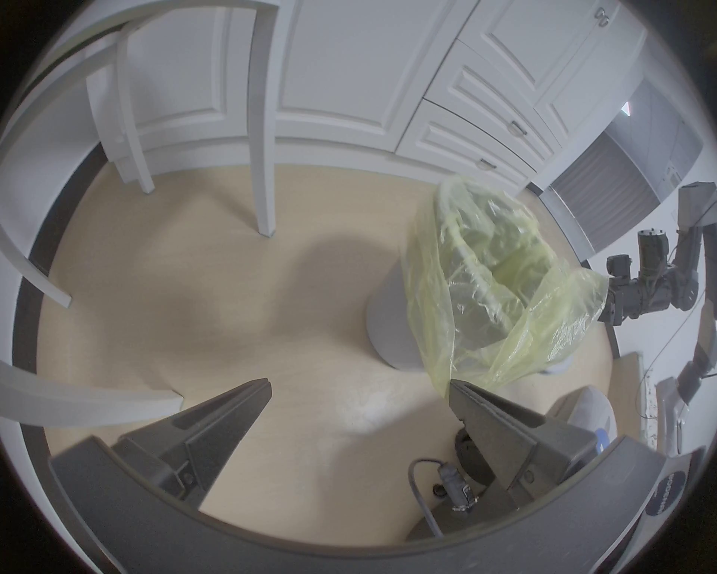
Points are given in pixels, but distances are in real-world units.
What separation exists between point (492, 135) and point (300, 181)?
642 mm

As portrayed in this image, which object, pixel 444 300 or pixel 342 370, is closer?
pixel 444 300

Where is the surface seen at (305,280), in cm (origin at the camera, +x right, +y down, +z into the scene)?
(-9.4, -1.2, 33.5)

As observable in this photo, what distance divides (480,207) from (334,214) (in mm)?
317

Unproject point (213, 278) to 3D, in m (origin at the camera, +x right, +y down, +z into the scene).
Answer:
(-0.247, -0.016, 0.283)

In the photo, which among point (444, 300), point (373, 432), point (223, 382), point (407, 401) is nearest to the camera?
point (444, 300)

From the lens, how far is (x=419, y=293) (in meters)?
0.122

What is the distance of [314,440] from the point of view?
0.753ft

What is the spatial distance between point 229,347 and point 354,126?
0.554 meters

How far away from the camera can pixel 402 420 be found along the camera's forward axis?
27.7cm

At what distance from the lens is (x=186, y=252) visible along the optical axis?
281 mm

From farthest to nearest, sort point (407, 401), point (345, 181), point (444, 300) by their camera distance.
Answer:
point (345, 181)
point (407, 401)
point (444, 300)

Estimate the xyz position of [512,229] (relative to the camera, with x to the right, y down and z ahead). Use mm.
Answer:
(192, -73, 195)

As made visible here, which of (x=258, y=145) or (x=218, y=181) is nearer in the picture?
(x=258, y=145)

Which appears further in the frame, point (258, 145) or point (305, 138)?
point (305, 138)

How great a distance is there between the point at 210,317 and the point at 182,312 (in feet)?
0.169

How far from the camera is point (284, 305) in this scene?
1.001ft

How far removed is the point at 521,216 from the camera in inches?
7.51

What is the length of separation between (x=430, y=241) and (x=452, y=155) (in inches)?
25.24

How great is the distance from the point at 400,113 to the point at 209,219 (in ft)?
1.703

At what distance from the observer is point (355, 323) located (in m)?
0.330

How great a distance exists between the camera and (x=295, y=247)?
1.179ft

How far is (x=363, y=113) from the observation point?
1.224 ft
